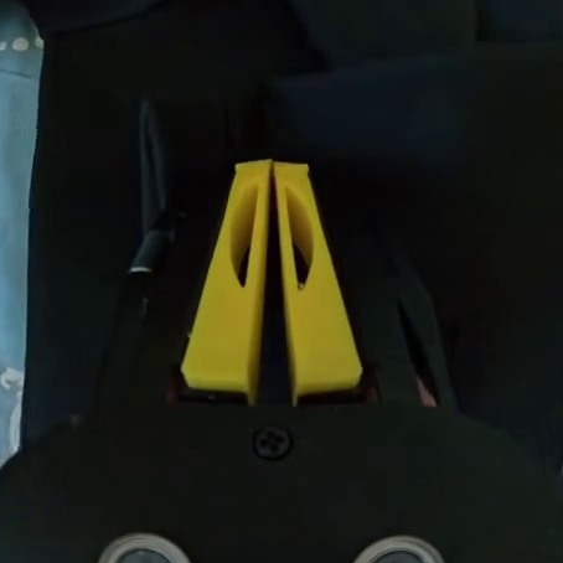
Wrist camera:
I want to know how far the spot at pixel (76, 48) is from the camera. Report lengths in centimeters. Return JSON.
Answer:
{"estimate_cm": 15.9}
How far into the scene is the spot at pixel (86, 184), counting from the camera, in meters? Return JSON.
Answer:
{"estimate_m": 0.176}
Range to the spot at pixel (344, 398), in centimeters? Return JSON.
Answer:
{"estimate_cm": 7.1}
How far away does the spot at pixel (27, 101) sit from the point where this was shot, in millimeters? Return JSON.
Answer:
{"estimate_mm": 167}
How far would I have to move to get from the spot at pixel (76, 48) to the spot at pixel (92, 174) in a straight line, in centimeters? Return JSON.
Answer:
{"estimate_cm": 8.4}
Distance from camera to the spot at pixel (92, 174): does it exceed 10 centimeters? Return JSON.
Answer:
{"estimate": true}
